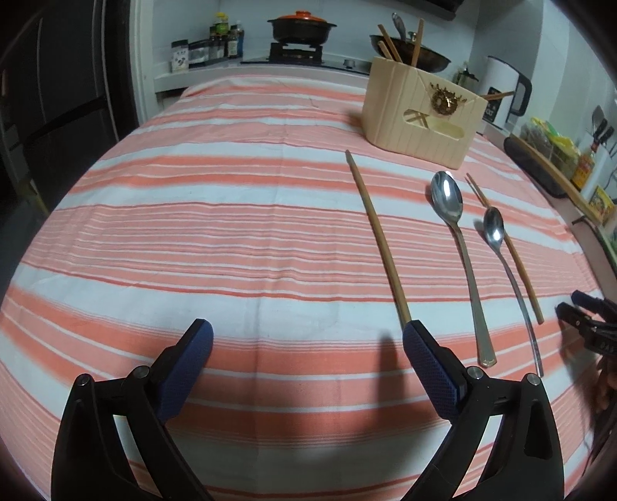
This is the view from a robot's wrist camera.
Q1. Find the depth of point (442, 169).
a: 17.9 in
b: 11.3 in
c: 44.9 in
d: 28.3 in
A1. b: 11.3 in

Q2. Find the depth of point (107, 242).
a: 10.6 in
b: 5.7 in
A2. b: 5.7 in

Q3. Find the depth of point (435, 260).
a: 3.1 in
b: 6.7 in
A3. b: 6.7 in

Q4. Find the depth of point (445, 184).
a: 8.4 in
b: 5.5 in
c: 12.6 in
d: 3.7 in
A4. a: 8.4 in

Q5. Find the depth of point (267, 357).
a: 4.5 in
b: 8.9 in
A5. a: 4.5 in

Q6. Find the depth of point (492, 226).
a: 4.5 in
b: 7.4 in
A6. b: 7.4 in

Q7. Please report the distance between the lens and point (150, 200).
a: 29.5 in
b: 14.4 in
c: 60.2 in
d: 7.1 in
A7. d: 7.1 in

